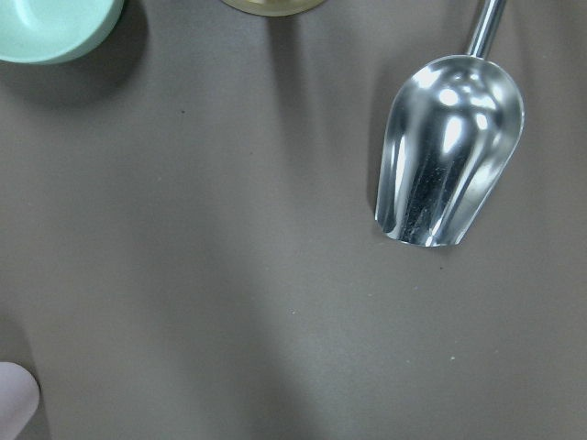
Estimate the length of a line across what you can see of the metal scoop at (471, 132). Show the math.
Physical size ≈ 9.7 cm
Endpoints: (399, 92), (511, 154)
Size in pixels = √((511 − 399)² + (154 − 92)²) = 128 px
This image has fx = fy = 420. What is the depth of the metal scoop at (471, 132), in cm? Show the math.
Distance = focal length × physical size / size in pixels = 420 × 9.7 / 128 = 31.8 cm
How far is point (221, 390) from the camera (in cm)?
36.5
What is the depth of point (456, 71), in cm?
30.4
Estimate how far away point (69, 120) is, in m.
0.343
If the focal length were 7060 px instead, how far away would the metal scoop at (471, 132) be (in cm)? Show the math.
Distance = focal length × physical size / size in pixels = 7060 × 9.7 / 128 = 535.0 cm
